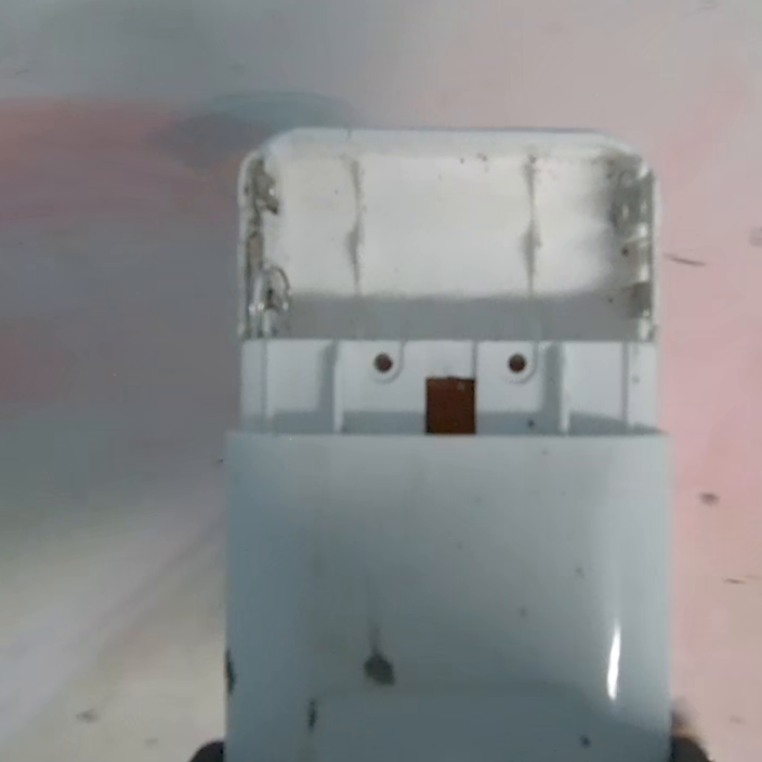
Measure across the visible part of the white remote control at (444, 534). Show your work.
Real span ≈ 5.2 cm
Opposite edges: (227, 534), (670, 534)
Span in the image = 670 - 227 = 443 px
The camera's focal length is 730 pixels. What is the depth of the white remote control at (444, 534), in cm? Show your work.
Depth = focal length × real span / span in the image = 730 × 5.2 / 443 = 8.6 cm
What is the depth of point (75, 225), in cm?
18.9
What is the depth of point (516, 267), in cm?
9.3
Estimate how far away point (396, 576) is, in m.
0.083
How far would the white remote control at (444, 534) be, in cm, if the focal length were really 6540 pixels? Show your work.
Depth = focal length × real span / span in the image = 6540 × 5.2 / 443 = 76.8 cm
